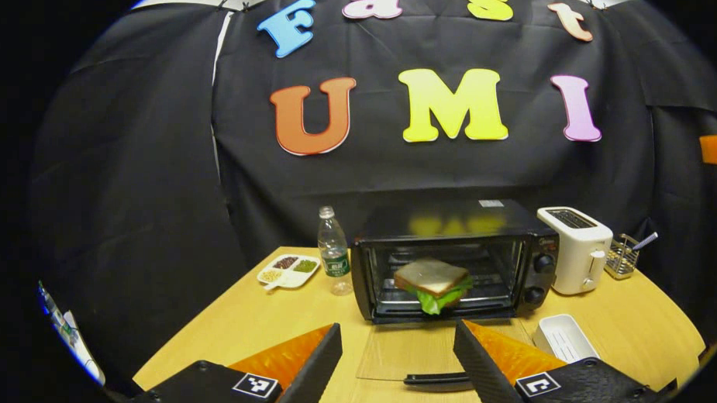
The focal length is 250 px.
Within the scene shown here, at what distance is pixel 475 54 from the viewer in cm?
64.2

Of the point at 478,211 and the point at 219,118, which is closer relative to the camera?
the point at 478,211

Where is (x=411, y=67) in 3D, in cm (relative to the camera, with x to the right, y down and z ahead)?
(15.4, -51.0, 69.9)

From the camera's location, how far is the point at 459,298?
36.3 cm

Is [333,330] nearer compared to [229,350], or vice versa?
[333,330]

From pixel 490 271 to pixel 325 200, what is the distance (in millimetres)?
562

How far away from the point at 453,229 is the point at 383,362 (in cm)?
25.9

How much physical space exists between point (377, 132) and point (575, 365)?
781 mm

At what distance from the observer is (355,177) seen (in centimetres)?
78.5

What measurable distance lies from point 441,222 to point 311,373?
0.341m

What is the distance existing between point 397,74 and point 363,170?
386 millimetres

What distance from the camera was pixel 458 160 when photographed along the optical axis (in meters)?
0.701

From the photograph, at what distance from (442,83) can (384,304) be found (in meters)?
0.747

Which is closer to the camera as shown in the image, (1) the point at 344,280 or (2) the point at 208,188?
(1) the point at 344,280

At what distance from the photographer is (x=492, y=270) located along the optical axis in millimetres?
421

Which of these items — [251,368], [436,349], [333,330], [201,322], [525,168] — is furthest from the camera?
[525,168]

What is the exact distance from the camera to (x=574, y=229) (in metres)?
0.327

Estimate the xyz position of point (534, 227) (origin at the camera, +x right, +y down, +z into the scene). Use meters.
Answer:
(0.261, 0.040, 0.301)

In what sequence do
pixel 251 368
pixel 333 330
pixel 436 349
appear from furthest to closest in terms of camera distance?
1. pixel 436 349
2. pixel 333 330
3. pixel 251 368

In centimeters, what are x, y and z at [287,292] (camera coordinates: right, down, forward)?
(-17.1, 23.3, 52.4)

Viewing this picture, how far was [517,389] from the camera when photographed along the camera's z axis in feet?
0.156

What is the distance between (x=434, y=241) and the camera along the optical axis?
1.069ft

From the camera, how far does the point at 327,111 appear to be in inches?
30.58
